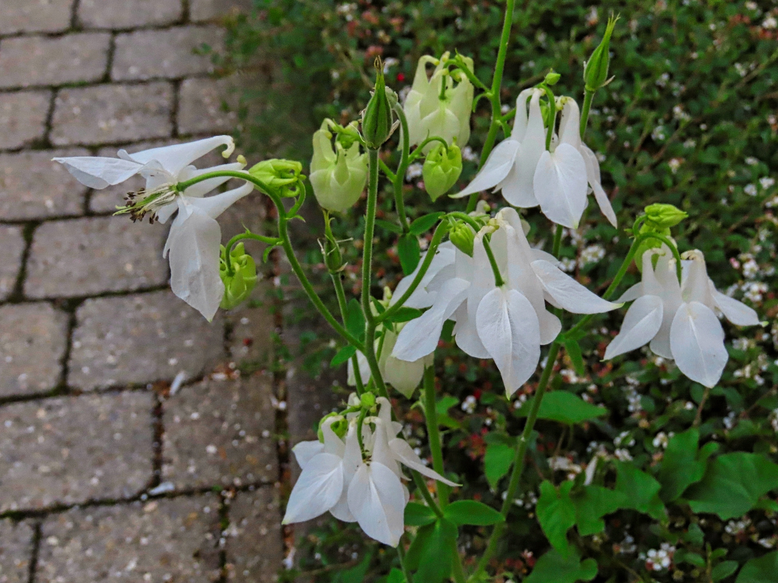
Depth to the flower bud located at (337, 170), please.
The scene depth at the flower bud located at (337, 170) is 13.2in.
Depth to the nodding white bloom located at (496, 307), please.
The scene depth at the nodding white bloom located at (496, 307) is 11.9in.
Depth to the green flower bud located at (377, 113), please.
The scene depth at the green flower bud located at (377, 113) is 11.6in.
Depth to the white flower petal located at (509, 335), please.
The scene depth at the white flower petal located at (509, 335) is 11.7in.
Depth to the surface at (504, 165), please.
The scene depth at the surface at (504, 165) is 12.8in.
Depth to the surface at (482, 251), please.
The scene depth at the surface at (482, 251) is 11.9in.
Depth to the surface at (701, 306), please.
The scene depth at the surface at (701, 306) is 12.9in.
Camera-to-surface at (663, 281) range?
The distance from the camera to the surface at (663, 281) is 13.0in.
